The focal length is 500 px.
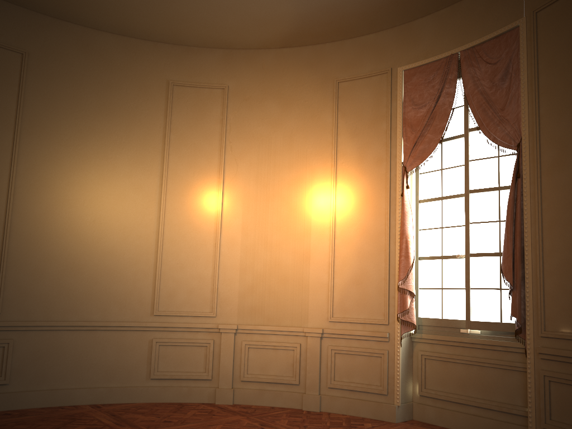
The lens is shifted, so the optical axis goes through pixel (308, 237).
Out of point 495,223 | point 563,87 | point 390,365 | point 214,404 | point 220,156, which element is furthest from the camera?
point 220,156

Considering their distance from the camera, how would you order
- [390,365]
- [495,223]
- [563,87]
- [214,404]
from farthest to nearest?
[214,404]
[390,365]
[495,223]
[563,87]

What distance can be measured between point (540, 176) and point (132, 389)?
185 inches

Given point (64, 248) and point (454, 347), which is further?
point (64, 248)

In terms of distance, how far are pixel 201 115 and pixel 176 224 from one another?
1372mm

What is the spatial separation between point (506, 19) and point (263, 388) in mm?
4525

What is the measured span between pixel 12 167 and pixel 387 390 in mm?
4547

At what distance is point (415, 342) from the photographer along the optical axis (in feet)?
17.2

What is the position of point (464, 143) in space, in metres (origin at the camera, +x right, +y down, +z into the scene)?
(1.54, -0.93, 4.91)

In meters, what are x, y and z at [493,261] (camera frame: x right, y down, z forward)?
(1.72, 0.22, 4.62)

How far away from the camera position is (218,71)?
6.12 meters

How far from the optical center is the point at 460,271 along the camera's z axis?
4948mm

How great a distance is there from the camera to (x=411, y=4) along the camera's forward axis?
201 inches

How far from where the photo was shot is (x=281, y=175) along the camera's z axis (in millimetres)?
5894

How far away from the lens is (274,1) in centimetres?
515

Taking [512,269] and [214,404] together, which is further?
[214,404]

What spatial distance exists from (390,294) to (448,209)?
1.06m

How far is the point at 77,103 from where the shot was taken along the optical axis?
5.63 meters

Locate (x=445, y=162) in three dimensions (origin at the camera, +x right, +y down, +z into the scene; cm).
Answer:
(144, -78, 521)

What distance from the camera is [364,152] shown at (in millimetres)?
5565

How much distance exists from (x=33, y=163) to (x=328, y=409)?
414 cm

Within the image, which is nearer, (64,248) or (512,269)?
(512,269)

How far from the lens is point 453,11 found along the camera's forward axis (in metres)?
5.08
